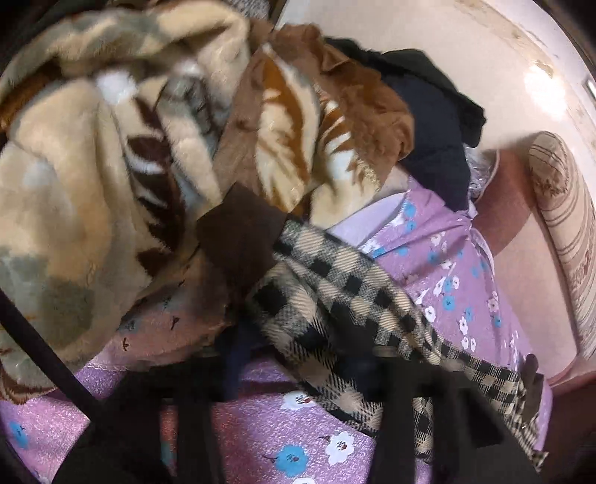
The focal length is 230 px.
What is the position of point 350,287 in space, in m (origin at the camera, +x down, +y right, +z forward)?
(0.024, 0.033, 0.136)

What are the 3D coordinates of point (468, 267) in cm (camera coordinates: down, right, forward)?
(2.6, 23.7, 25.0)

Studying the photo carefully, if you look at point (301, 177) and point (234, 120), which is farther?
point (301, 177)

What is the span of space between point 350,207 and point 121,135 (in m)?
0.152

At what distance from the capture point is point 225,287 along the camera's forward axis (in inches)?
4.76

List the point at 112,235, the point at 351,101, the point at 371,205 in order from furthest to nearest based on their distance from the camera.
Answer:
the point at 351,101
the point at 371,205
the point at 112,235

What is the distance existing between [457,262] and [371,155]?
0.168 m

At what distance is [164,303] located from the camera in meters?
0.099

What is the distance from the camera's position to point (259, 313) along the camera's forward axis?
0.105 meters

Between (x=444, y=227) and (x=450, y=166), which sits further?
(x=450, y=166)

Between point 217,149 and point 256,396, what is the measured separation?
13.2cm

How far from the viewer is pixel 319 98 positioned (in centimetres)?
17.2

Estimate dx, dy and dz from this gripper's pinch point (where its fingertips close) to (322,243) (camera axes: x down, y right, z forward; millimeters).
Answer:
(-38, 15, 2)

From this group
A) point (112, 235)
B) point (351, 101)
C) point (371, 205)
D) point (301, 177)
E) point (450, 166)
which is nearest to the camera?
point (112, 235)

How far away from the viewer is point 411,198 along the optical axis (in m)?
0.209

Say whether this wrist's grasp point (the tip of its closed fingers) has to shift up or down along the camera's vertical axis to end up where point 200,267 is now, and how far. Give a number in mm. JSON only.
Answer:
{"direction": "up", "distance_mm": 25}

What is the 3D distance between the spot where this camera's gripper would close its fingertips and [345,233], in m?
0.064

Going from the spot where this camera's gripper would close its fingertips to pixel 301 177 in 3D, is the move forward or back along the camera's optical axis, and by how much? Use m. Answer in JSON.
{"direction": "forward", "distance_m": 0.026}

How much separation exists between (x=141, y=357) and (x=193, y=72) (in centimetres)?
14.0

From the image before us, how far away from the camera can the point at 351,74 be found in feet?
0.720

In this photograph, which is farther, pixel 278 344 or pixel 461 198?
pixel 461 198

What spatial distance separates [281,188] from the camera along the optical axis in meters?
0.146

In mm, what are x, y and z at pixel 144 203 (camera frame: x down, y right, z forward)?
(-21, -69, 86)

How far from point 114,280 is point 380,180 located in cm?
24.4

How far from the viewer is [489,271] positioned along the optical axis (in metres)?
0.289

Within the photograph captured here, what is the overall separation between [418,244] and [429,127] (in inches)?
7.67

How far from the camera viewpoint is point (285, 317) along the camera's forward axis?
104mm
